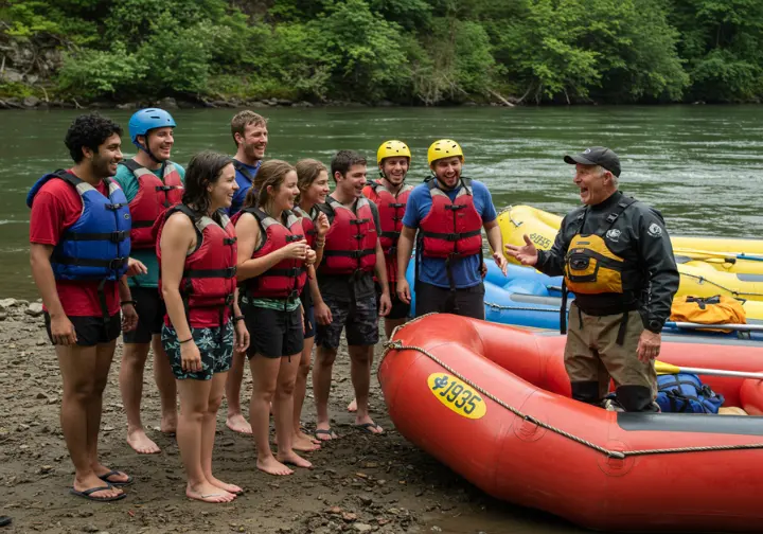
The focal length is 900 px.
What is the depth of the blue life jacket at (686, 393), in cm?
431.6
